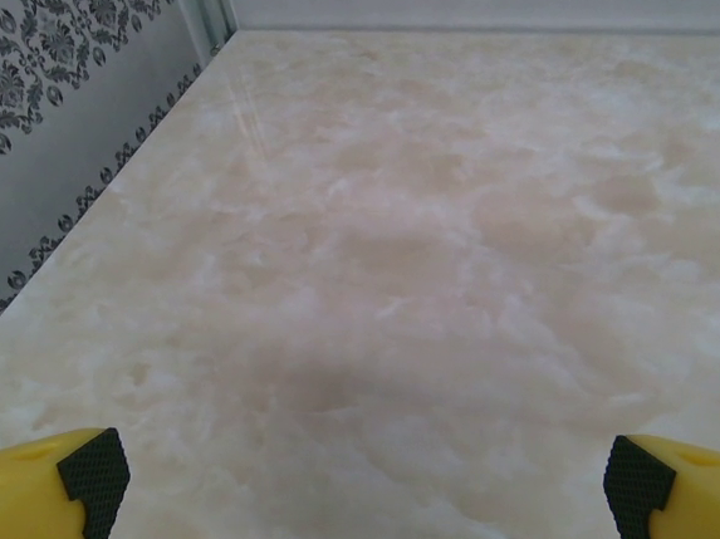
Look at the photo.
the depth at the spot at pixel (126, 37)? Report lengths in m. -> Approx. 0.436 m
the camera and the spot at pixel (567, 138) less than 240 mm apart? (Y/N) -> N
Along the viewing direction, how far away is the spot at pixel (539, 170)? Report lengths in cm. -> Approx. 32.0 cm
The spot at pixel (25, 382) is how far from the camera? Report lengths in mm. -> Approx. 260 mm
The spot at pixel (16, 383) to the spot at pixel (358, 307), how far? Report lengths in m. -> Approx. 0.187 m
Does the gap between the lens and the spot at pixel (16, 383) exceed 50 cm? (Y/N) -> N
